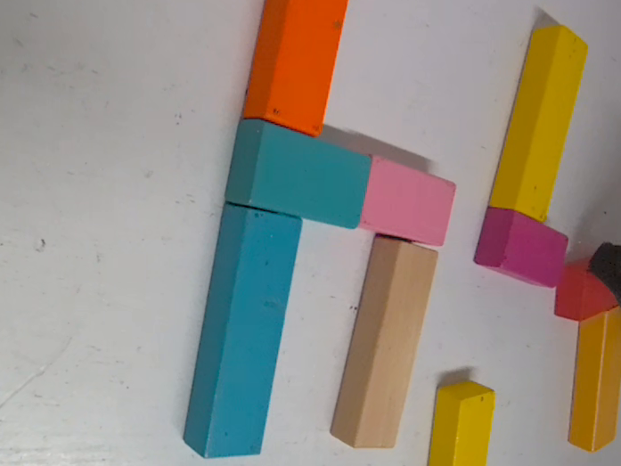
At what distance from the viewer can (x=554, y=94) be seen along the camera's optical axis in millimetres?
358

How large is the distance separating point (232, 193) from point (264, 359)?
6.2cm

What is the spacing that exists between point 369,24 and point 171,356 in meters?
0.155

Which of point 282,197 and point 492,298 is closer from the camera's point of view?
point 282,197

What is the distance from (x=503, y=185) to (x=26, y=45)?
259mm

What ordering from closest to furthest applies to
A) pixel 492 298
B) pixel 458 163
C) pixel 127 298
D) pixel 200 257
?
pixel 127 298 → pixel 200 257 → pixel 458 163 → pixel 492 298

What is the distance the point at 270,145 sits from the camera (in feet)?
0.734

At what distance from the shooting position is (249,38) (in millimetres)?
226

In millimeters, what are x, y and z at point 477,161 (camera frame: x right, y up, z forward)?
(78, 34, 339)

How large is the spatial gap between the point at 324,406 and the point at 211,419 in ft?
0.241

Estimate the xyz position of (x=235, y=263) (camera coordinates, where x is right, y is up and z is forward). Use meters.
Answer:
(-0.029, -0.010, 0.223)

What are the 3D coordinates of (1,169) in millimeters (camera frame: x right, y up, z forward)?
(-93, 18, 165)

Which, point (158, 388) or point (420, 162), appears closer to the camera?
point (158, 388)

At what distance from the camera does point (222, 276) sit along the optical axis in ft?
0.737

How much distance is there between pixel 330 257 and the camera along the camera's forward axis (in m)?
0.272

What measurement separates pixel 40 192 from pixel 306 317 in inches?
5.15

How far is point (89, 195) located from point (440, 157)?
0.185 m

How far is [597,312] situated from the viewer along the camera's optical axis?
428 millimetres

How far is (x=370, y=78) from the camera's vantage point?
275 millimetres

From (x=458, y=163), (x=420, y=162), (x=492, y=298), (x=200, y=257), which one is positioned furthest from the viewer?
(x=492, y=298)

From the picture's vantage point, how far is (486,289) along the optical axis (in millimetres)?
359

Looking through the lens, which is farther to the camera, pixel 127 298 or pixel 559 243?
pixel 559 243

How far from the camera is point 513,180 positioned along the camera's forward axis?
0.350 metres
